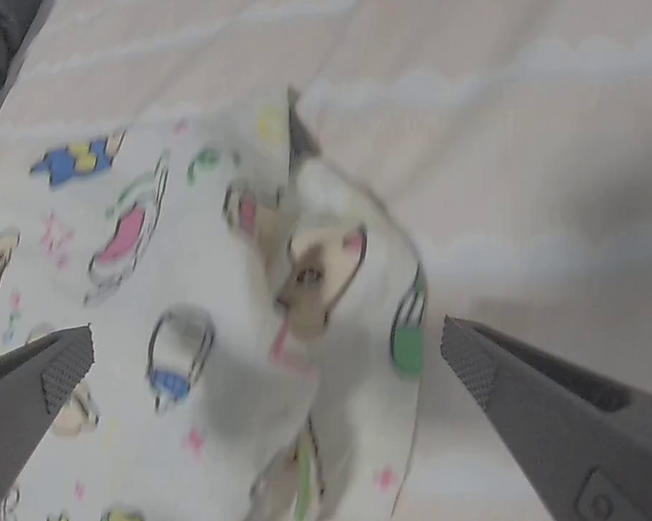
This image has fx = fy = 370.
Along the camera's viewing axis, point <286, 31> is 19 cm out.
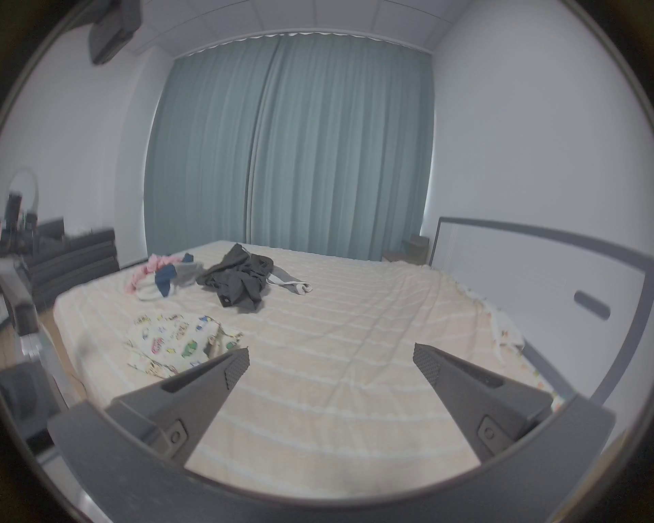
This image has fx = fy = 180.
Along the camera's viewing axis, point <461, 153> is 99 cm out.
